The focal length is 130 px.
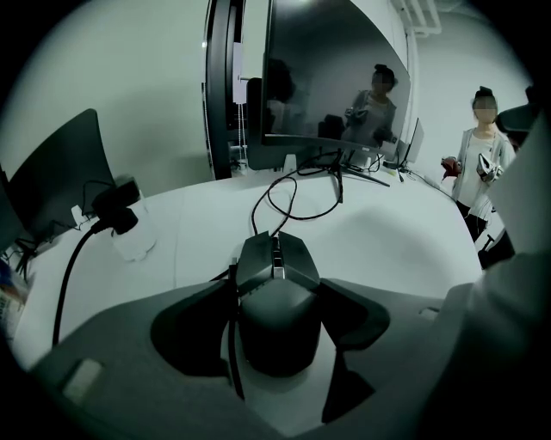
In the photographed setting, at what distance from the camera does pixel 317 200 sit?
0.832ft

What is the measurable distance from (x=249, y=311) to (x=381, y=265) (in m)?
0.157

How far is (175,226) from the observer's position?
6.80 inches

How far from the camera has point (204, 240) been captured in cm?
15.5

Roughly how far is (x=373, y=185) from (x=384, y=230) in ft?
0.901

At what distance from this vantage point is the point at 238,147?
59.3cm

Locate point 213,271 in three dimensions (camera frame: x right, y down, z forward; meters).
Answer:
(-0.064, 0.055, 0.121)

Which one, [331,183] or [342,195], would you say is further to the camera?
[331,183]

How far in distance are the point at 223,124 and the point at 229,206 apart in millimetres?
464

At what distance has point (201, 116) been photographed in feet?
1.159

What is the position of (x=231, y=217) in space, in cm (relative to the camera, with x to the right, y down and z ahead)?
(-6.8, -0.1, 19.7)

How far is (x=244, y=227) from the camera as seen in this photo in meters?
0.179

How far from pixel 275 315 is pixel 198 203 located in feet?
0.778

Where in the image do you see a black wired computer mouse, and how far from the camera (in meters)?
(277, 301), 0.078 meters

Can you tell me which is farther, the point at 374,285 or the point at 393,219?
the point at 393,219

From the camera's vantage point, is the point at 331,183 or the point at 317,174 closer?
the point at 331,183

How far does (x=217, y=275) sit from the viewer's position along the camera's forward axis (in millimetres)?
117

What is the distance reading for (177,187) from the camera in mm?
435
